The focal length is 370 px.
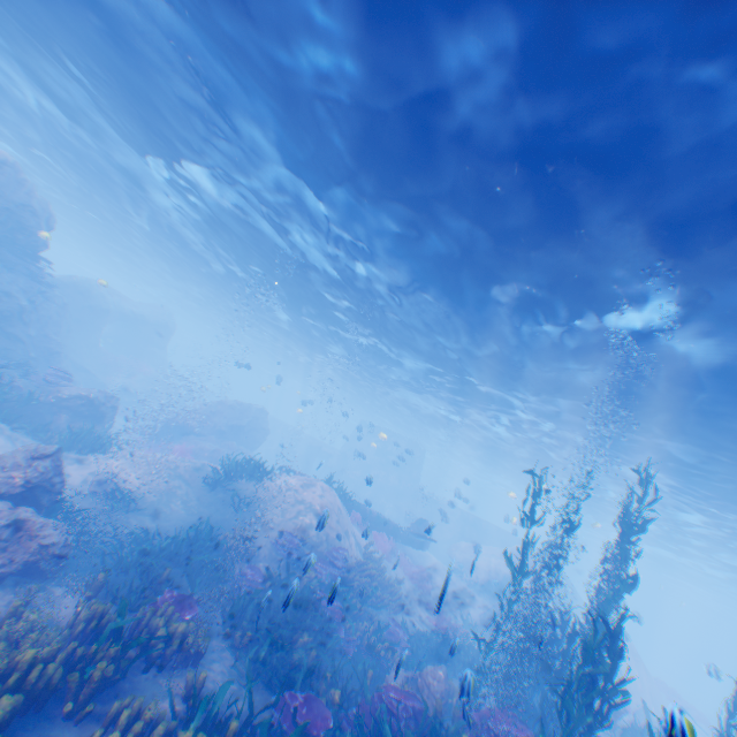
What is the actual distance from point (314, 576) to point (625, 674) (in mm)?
23723

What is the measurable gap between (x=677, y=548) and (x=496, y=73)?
46.5m

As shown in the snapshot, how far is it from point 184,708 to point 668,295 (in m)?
14.1

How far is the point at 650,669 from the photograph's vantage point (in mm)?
48031

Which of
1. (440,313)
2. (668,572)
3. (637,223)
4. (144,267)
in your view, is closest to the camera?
(637,223)

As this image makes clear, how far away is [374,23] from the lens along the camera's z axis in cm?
718

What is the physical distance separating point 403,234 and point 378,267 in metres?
2.95

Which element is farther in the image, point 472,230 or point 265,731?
point 472,230

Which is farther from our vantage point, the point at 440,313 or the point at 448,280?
the point at 440,313

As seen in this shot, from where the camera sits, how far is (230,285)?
28.5 meters

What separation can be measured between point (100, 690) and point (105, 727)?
1.01 metres

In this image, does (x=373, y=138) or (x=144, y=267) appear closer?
(x=373, y=138)

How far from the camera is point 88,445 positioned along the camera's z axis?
619 inches

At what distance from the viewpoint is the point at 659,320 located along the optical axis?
34.6 feet

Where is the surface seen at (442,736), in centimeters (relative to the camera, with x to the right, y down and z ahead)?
(161, 796, 798)

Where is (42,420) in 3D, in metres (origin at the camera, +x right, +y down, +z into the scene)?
(-14.22, 2.28, 16.05)

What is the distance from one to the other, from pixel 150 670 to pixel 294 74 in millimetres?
13399

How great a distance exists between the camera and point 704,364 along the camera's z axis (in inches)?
444

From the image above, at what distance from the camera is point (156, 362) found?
38094 millimetres

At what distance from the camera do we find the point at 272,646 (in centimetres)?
904

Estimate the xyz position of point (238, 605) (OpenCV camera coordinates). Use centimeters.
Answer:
(-339, 620, 965)

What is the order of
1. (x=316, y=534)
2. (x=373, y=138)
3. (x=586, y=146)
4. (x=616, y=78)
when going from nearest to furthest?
(x=616, y=78)
(x=586, y=146)
(x=373, y=138)
(x=316, y=534)

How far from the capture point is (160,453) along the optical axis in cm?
1623
